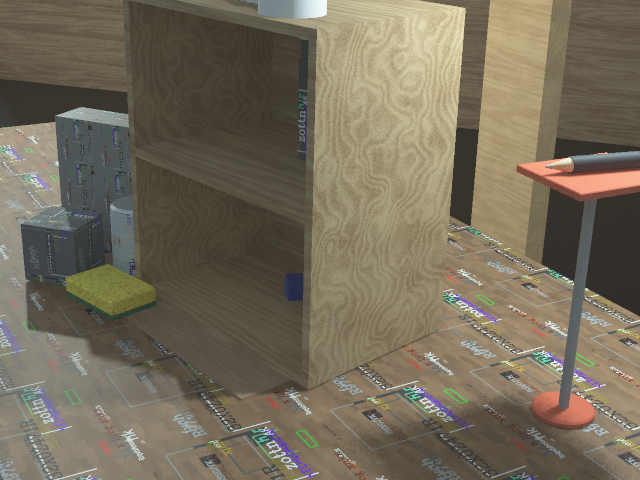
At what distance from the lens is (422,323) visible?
1.27 m

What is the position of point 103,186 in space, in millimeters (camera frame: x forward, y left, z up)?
(1476, 320, 79)

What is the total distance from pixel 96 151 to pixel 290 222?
30.1 cm

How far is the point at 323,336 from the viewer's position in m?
1.14

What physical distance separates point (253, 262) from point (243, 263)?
0.01 meters

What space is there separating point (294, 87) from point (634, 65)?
341.3 centimetres

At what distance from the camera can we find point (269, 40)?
4.587 ft

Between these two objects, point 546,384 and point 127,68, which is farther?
point 127,68

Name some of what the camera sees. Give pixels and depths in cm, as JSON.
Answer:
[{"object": "sponge", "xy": [111, 291], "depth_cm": 131.7}]

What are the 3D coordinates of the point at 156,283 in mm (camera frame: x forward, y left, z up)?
(1380, 226, -60)

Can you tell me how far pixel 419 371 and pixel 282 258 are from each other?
0.35 metres

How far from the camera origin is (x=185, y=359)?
120.6 cm

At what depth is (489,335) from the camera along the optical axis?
129.1 centimetres

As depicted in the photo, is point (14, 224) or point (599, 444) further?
point (14, 224)

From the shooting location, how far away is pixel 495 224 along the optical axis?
2.88 metres

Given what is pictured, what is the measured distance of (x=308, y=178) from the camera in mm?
1059

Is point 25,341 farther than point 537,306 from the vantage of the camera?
No

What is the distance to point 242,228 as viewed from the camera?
1.47 metres
